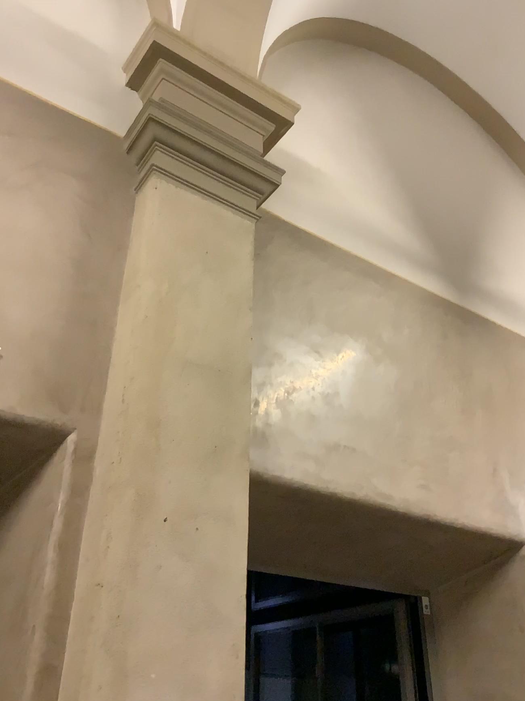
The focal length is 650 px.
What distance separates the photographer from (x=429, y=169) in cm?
474

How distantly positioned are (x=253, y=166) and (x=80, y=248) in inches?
38.7

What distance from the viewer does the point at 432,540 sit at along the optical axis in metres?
3.32

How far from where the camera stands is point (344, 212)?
3876mm

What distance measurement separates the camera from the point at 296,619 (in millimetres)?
4369

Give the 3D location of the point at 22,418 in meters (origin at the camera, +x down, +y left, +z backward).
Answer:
(0.23, 0.81, -2.21)

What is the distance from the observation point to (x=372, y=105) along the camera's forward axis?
4.69 m

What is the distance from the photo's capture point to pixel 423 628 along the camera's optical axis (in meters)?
3.69

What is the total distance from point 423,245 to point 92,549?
9.84ft

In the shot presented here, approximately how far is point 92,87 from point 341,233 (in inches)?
61.4

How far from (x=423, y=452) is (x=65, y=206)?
211 centimetres

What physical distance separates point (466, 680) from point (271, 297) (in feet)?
7.41

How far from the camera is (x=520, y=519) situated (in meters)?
3.58

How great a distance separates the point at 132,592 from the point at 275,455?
3.15 ft

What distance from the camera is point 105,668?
6.18 feet

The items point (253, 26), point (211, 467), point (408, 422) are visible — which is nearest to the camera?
point (211, 467)

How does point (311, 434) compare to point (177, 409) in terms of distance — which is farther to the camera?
point (311, 434)

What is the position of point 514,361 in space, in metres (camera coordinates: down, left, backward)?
(0.07, -1.67, -4.27)

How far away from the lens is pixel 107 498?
86.1 inches

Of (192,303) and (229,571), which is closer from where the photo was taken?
(229,571)

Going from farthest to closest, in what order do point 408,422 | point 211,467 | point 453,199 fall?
point 453,199 → point 408,422 → point 211,467

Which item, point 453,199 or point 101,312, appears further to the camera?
point 453,199

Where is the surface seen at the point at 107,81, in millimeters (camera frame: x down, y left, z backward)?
(-1318, 759, -3146)
